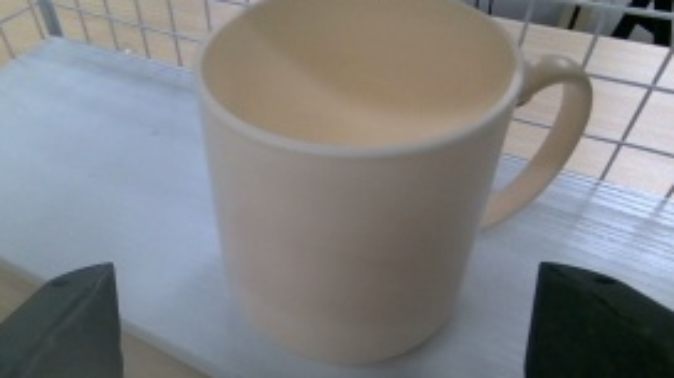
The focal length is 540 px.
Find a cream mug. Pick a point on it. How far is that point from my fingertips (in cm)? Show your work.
Where the fingertips would meet: at (317, 290), depth ≈ 11.2 cm
Cream mug: at (366, 80), depth ≈ 17.7 cm
Ahead = object depth - fingertip depth = 17.7 - 11.2 = 6.5 cm
Right of the fingertips ≈ 2.1 cm
Down from the fingertips ≈ -6.5 cm
Total distance = √(ahead² + right² + down²) = √(6.5² + 2.1² + (-6.5)²) = 9.4 cm
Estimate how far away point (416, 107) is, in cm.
17.4
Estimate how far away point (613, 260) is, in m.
0.204
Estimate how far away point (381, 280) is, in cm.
14.5
